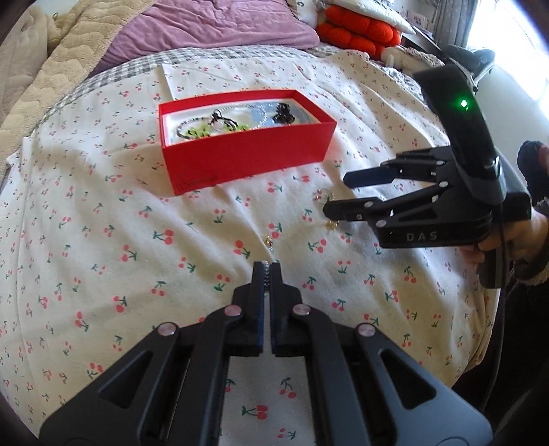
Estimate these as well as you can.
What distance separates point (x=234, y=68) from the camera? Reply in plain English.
From the viewpoint of this photo, point (x=234, y=68) is 33.8 cm away.
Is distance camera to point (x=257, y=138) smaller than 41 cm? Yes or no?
Yes.
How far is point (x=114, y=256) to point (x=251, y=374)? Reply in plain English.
Taking depth into account, point (x=114, y=256) and point (x=251, y=374) are 13.9 cm apart.
